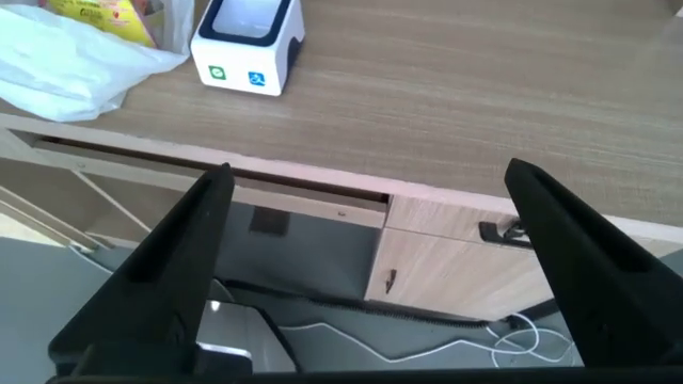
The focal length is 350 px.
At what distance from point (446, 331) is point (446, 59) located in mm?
785

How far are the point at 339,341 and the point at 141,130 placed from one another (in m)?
0.780

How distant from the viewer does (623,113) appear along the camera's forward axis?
407 mm

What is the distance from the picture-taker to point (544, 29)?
1.558 ft

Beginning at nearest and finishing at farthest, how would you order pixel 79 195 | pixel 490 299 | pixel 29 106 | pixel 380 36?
pixel 29 106 → pixel 380 36 → pixel 490 299 → pixel 79 195

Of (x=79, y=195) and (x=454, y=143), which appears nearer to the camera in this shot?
(x=454, y=143)

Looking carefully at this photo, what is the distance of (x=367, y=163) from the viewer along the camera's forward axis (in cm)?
35.8

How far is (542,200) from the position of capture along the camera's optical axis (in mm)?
105

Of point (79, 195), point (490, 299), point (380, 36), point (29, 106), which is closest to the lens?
point (29, 106)

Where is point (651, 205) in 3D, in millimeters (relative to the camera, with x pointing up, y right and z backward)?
(-13, 319, -353)

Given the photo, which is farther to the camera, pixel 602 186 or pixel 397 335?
pixel 397 335

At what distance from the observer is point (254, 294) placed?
964mm

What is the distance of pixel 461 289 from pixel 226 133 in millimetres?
542

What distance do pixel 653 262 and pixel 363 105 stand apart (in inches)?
13.21

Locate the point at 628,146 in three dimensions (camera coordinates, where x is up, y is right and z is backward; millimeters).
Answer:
(51, 322, -385)

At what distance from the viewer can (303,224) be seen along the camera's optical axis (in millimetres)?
1038

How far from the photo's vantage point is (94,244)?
0.994 metres

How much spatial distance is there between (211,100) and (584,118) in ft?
1.395

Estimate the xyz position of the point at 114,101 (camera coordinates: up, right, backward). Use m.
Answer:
(0.099, -0.246, -0.378)

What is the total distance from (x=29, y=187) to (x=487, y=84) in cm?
94.8

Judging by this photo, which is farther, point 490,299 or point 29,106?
point 490,299

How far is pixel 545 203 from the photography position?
0.339 feet

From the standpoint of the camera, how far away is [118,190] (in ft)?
2.122
